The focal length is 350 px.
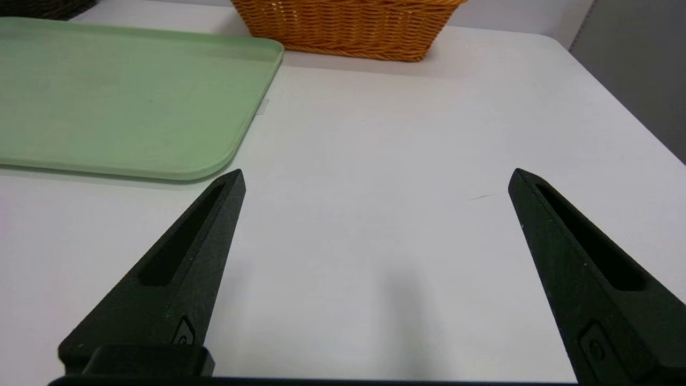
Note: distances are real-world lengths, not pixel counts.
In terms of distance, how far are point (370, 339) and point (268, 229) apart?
0.097 metres

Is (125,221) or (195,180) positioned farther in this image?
(195,180)

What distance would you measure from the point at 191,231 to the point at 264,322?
0.113m

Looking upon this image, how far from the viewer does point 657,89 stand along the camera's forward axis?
23.42 inches

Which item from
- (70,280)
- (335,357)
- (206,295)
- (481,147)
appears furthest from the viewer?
(481,147)

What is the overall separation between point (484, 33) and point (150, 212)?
20.58 inches

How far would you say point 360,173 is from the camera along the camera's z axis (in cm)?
27.8

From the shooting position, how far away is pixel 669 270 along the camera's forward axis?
0.227 m

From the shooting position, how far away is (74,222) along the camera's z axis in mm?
225

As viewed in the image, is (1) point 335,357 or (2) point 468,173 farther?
(2) point 468,173

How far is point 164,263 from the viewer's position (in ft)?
0.268

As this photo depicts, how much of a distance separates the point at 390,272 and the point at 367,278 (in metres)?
0.015

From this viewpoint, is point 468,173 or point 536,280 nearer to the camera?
point 536,280

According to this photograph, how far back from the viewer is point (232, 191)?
0.356ft

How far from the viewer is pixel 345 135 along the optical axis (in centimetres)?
31.5

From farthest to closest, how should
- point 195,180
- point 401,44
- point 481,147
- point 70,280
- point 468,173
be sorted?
point 401,44, point 481,147, point 468,173, point 195,180, point 70,280

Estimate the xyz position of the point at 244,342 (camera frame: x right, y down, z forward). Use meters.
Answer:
(-0.052, 0.076, 0.178)

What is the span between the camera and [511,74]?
43.2cm

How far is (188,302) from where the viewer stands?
0.253ft

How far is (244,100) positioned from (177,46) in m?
0.161

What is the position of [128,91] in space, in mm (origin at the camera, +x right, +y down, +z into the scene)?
(-215, -103, 342)

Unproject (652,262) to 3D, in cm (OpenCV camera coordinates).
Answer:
(20.6, 4.5, 23.1)

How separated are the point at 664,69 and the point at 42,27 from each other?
0.922 metres
